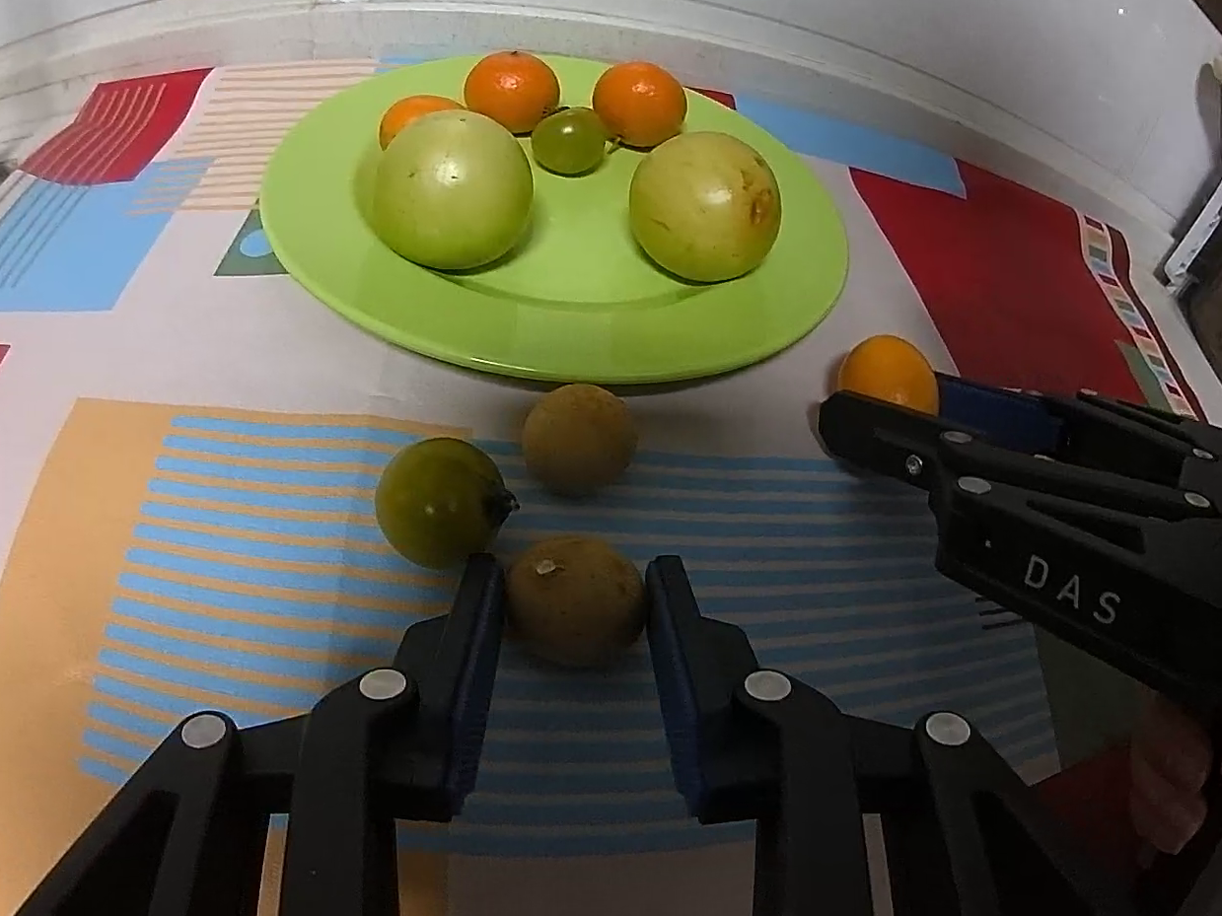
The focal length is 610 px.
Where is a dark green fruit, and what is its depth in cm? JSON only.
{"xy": [436, 504], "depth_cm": 11.8}
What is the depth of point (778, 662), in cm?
12.9
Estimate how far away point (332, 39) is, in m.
0.27
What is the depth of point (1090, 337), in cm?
25.1
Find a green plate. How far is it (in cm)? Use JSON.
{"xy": [681, 341], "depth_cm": 16.8}
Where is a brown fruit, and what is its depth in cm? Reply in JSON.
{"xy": [577, 612], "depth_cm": 10.5}
